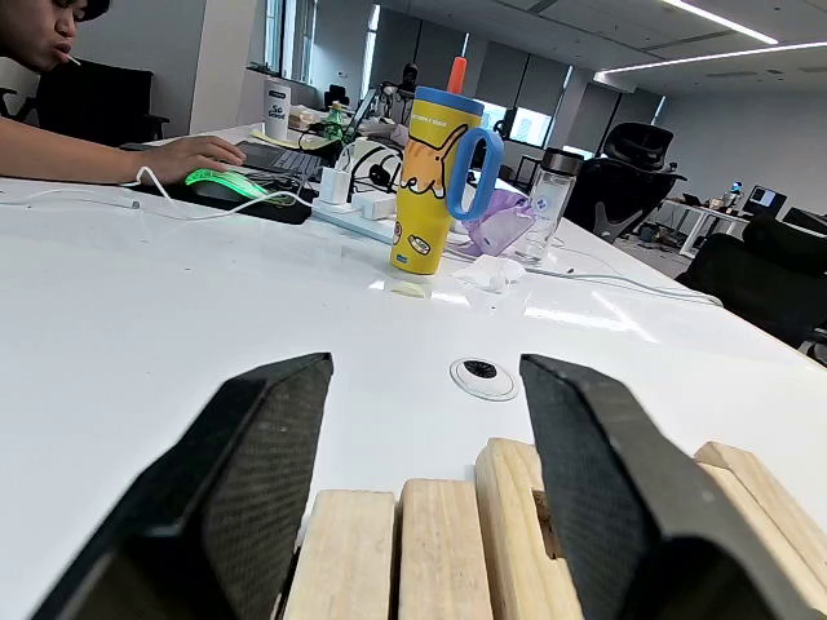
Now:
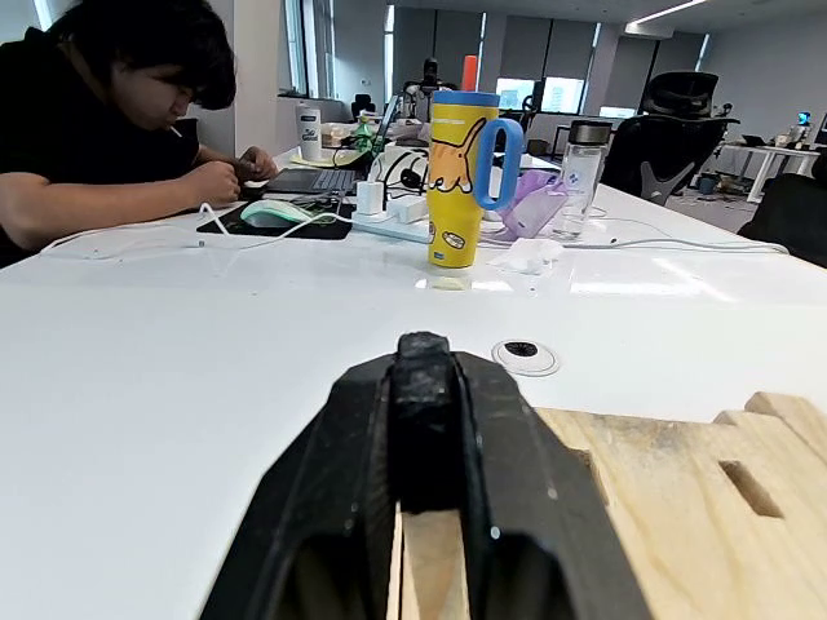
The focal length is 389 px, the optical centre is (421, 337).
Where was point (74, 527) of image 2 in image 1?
out of view
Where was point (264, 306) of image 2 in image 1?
[198, 286]
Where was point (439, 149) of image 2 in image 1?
[417, 147]
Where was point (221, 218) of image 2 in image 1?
[163, 182]
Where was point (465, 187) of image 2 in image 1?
[438, 192]
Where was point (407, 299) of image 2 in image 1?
[361, 299]
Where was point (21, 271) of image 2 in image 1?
out of view
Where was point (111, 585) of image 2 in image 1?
out of view
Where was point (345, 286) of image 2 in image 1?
[297, 276]
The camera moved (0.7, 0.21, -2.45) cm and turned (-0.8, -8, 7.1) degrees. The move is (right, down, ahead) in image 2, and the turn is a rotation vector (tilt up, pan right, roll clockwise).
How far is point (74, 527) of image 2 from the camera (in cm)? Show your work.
Same point in image 1: out of view, so can't triangulate
Depth ≈ 17.6 cm
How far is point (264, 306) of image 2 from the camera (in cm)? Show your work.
Same point in image 1: (198, 286)
Lens distortion: small
With the camera's turn undone = (198, 286) rotated by (0.8, 8, -7.1) degrees = (260, 307)
Shift in x = 260 − 264 = -4 px, too small to triangulate
Depth ≈ 36.6 cm
